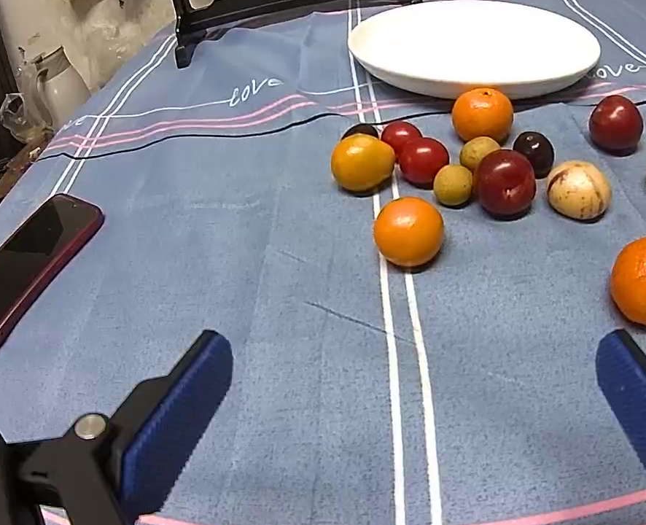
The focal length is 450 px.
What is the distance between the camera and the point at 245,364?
217 millimetres

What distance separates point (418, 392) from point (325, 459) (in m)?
0.048

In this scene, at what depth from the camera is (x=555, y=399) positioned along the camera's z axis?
0.541 feet

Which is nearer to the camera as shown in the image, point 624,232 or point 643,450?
point 643,450

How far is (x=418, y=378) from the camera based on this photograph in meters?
0.190

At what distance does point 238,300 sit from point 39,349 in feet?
0.495

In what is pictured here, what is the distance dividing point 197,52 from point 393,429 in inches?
22.42

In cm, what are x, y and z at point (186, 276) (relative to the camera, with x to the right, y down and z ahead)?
(-8.5, 1.0, 27.1)

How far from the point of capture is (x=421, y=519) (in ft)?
0.453

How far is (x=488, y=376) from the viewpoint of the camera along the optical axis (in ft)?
0.599

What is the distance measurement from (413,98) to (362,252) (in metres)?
0.182

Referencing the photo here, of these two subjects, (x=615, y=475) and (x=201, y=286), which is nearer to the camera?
(x=615, y=475)

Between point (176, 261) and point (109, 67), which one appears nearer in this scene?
point (176, 261)

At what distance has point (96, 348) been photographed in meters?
0.246

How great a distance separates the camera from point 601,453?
139 mm

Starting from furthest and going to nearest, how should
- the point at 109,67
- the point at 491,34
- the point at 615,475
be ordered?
the point at 109,67 > the point at 491,34 > the point at 615,475

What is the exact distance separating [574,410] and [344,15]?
0.597 metres

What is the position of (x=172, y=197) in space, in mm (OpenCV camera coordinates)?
(-119, -47, 334)

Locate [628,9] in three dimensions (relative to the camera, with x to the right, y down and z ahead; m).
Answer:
(0.409, -0.343, 0.435)

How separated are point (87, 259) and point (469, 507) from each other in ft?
0.967

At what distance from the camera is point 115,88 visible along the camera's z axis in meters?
0.508

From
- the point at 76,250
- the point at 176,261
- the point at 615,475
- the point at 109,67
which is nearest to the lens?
the point at 615,475

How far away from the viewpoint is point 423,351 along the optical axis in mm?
201
